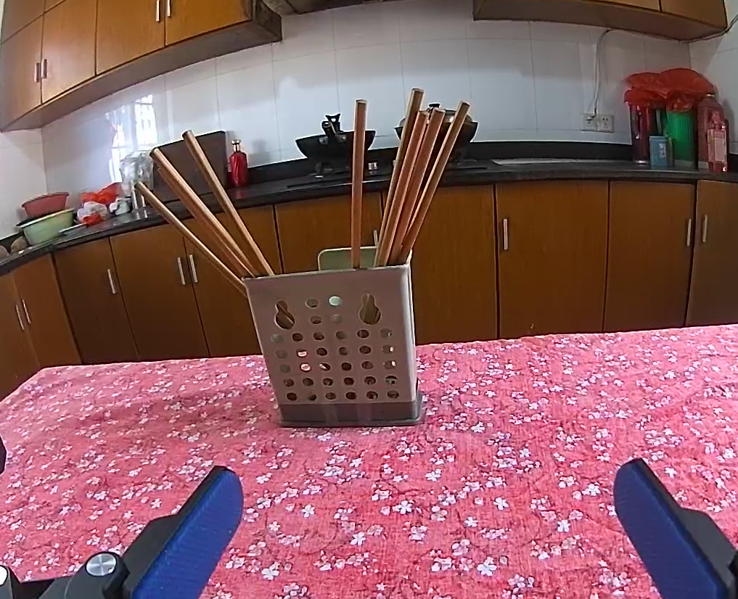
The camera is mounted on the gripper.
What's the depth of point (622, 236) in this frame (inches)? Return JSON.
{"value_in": 56.7}
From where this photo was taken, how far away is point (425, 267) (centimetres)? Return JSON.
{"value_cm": 156.9}
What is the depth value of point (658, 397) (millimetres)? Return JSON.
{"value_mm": 355}
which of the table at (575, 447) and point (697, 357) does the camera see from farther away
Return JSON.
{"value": "point (697, 357)"}
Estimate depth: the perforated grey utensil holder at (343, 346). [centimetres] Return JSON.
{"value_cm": 36.6}
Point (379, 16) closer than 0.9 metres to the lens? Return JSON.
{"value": false}
